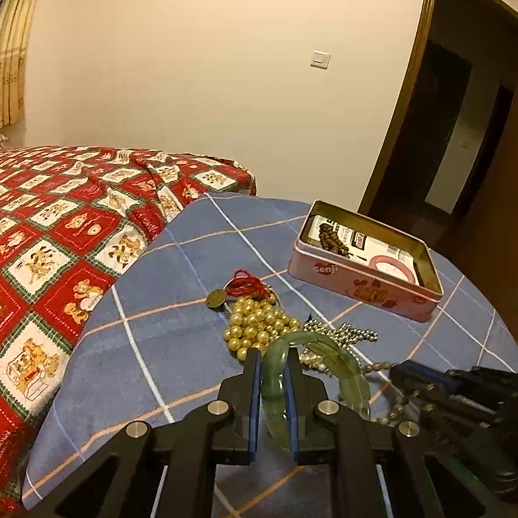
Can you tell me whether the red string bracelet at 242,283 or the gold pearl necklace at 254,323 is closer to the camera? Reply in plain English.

That's the gold pearl necklace.

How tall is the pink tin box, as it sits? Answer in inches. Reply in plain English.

I'd say 1.9 in.

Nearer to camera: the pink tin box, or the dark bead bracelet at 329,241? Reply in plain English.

The pink tin box, I think.

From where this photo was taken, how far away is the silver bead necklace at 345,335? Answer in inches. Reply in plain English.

The silver bead necklace at 345,335 sits about 10.1 in away.

